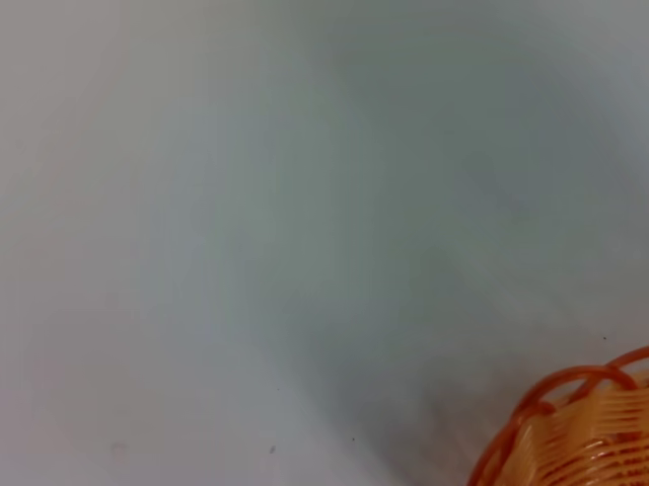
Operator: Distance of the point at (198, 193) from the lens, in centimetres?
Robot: Close to 23.4 centimetres.
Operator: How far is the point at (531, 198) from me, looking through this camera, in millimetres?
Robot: About 247 millimetres.
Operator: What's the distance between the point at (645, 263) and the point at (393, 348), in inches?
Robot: I'd say 4.1 inches.
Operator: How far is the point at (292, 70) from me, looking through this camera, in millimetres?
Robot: Roughly 253 millimetres.
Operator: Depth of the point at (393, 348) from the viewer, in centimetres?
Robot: 22.3 centimetres or so.
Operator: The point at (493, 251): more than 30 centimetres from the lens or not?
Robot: no
